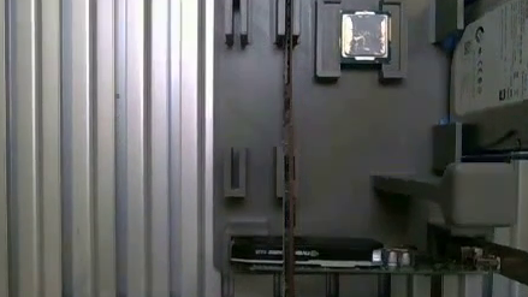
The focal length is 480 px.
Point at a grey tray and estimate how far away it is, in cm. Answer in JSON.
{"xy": [266, 104], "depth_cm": 34.1}
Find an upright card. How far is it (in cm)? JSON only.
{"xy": [350, 254], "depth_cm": 27.5}
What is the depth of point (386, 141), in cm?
34.4
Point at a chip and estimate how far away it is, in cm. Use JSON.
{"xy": [365, 34], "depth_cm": 32.9}
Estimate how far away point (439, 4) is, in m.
0.331
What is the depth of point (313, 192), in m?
0.343
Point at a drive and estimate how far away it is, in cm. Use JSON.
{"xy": [523, 43], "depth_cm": 25.5}
